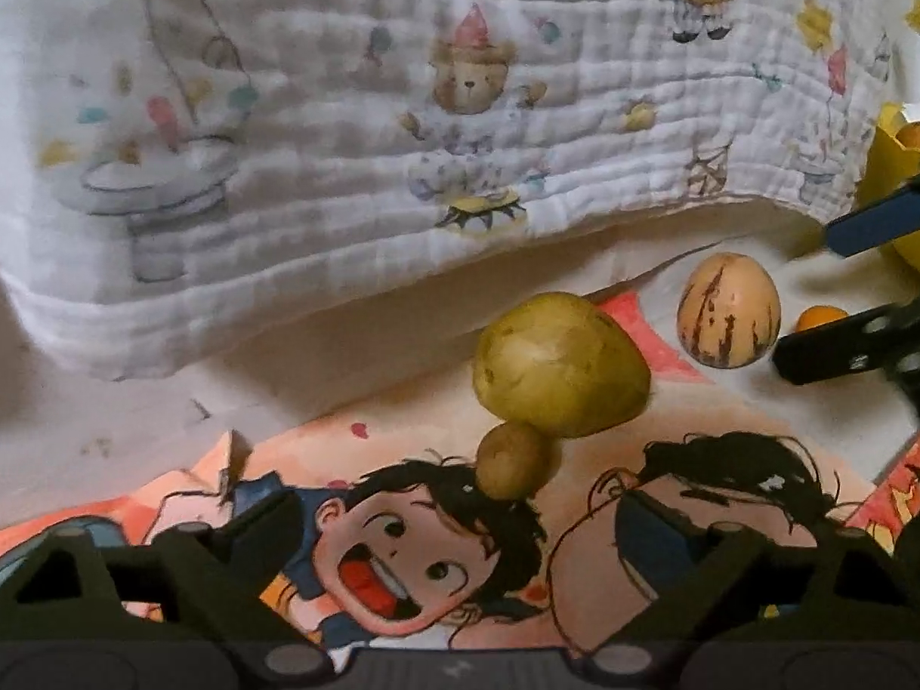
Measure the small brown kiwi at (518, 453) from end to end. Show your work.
Physical size ≈ 3.0 cm
Opposite edges: (493, 499), (534, 426)
Apparent size = sqrt((534 - 493)^2 + (499 - 426)^2) = 84 px
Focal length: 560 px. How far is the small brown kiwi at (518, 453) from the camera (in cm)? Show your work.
Distance = focal length * physical size / apparent size = 560 * 3.0 / 84 = 20.0 cm
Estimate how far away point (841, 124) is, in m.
0.229
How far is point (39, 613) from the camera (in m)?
0.056
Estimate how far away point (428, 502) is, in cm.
20.1
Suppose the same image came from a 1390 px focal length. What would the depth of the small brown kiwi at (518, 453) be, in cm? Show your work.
Distance = focal length * physical size / apparent size = 1390 * 3.0 / 84 = 49.6 cm
